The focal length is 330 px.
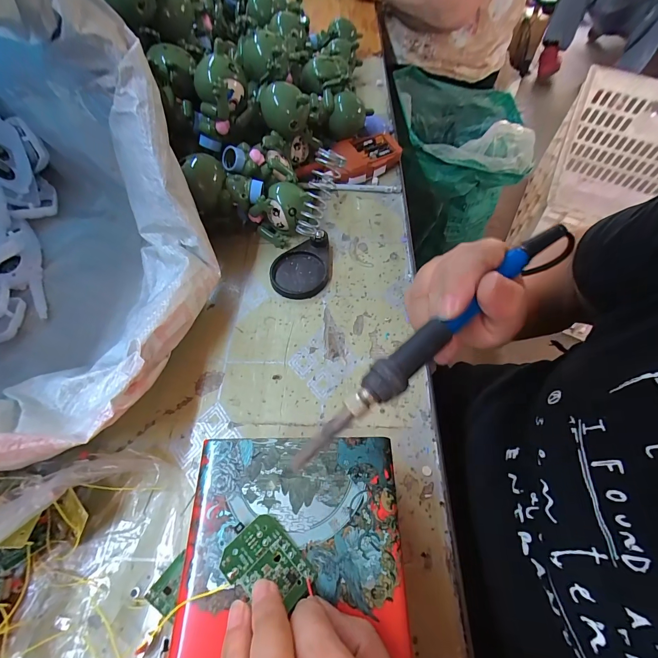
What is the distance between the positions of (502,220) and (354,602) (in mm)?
1496

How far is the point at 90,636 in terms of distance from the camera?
0.758 feet

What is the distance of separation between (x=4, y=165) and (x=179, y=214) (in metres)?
0.300

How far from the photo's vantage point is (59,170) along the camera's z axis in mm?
478

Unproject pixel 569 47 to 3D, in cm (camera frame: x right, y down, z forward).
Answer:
(137.8, -161.6, 191.8)

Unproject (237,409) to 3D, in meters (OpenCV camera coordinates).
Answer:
(-0.086, 0.076, 0.315)

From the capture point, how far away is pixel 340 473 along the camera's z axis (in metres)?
0.199

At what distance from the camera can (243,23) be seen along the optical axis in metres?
0.404

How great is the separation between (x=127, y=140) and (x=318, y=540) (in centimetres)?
34.3

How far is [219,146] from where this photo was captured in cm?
41.0

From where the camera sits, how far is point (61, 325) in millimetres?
362

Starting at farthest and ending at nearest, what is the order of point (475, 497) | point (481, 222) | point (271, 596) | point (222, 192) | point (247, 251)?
point (481, 222) > point (247, 251) > point (222, 192) > point (475, 497) > point (271, 596)

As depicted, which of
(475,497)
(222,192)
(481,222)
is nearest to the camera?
(475,497)

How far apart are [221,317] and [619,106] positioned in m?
1.632

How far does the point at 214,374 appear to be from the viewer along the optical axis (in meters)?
0.333

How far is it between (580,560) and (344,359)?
222mm

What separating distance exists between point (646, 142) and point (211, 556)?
183.3 cm

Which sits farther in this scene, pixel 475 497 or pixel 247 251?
pixel 247 251

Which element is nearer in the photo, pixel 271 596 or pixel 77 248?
pixel 271 596

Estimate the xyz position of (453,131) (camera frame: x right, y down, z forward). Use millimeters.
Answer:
(334, -532, 901)

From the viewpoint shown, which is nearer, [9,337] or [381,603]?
[381,603]

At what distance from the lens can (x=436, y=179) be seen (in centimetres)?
68.0

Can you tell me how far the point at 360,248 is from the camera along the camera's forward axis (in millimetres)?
416
